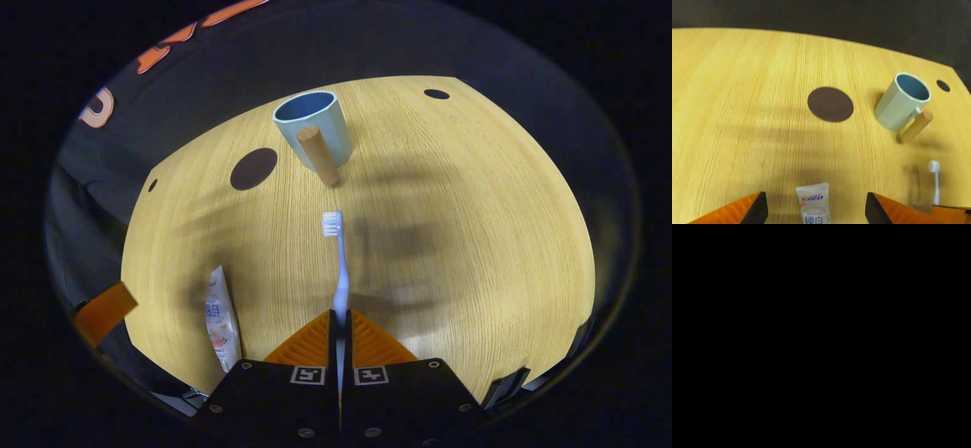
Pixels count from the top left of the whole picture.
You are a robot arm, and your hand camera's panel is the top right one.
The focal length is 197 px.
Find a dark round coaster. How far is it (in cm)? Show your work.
Location: (830, 104)
Edge pixels: (807, 99), (854, 109)
Span in the image = sqrt((854 - 807)^2 + (109 - 99)^2) = 48 px
Physical span ≈ 10.5 cm
Distance from the camera = focal length * physical span / span in the image = 197 * 10.5 / 48 = 43.1 cm
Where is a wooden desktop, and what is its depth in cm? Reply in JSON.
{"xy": [700, 132], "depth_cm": 32.4}
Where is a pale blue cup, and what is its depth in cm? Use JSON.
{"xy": [902, 101], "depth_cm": 33.6}
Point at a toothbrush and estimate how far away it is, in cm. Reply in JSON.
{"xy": [934, 181], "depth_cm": 34.6}
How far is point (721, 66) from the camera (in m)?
0.445
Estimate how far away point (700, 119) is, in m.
0.339
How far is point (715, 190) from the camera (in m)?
0.266
